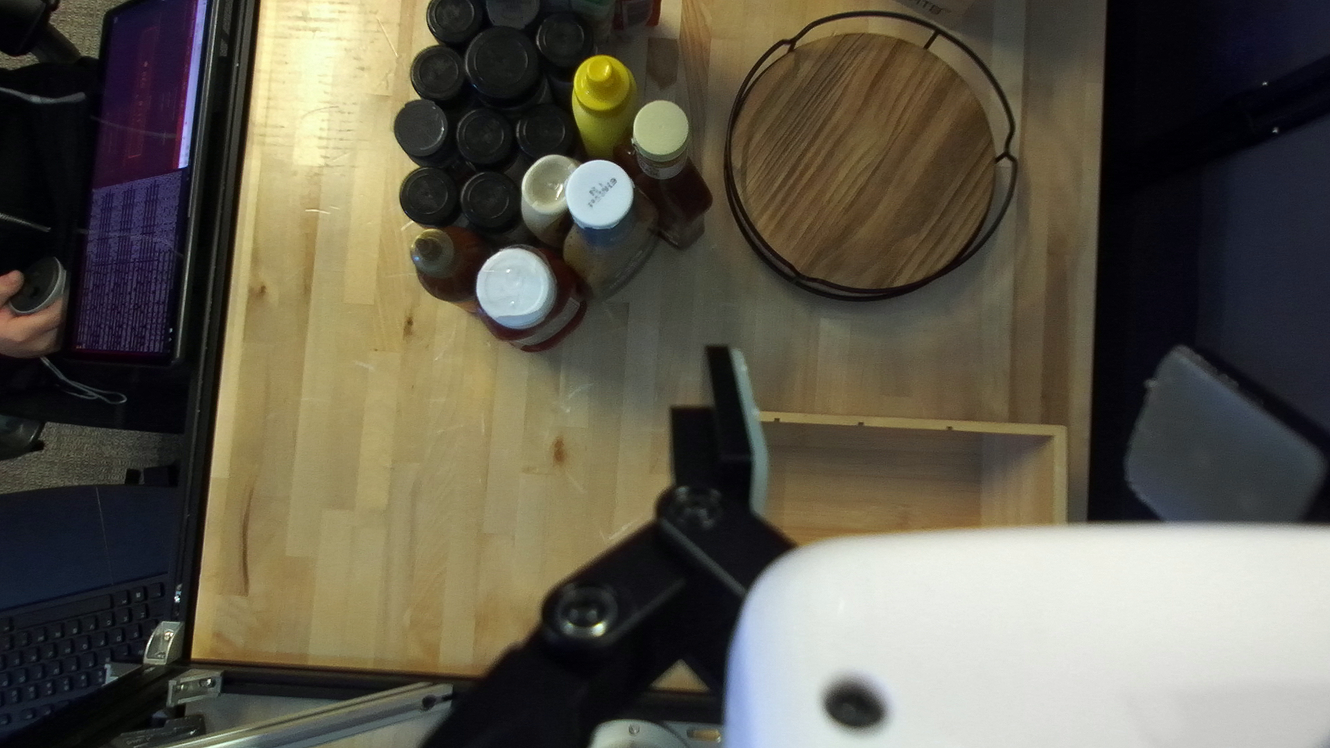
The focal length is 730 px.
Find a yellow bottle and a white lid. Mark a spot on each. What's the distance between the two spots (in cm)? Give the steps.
Yellow bottle: at (603, 79), depth: about 49.6 cm
White lid: at (515, 284), depth: about 49.3 cm
Gap in the image plane: about 15.3 cm
Depth gap = 49.6 - 49.3 = 0.3 cm
Straight-line distance = sqrt(gap in the image plane^2 + depth gap^2) = sqrt(15.3^2 + 0.3^2) = 15.3 cm
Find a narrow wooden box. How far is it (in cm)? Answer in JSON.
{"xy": [870, 474], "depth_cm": 62.7}
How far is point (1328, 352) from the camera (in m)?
0.60
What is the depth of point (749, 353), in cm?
64.1
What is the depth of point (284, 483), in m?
0.64
